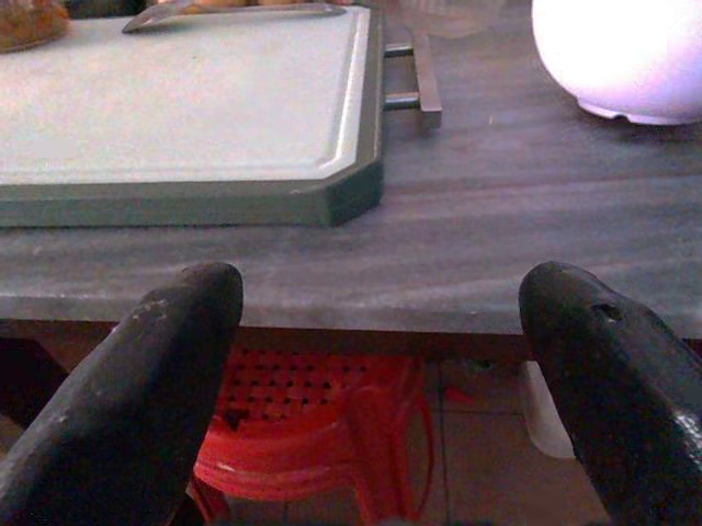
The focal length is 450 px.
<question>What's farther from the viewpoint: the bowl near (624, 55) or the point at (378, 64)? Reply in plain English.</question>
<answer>It's the point at (378, 64).</answer>
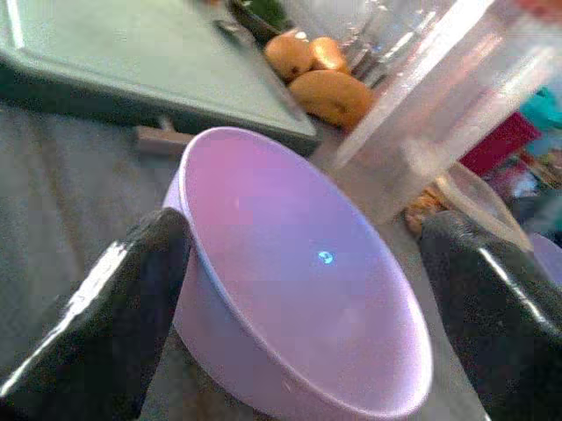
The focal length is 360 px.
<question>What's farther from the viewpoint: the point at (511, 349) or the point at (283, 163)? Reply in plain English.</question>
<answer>It's the point at (283, 163).</answer>
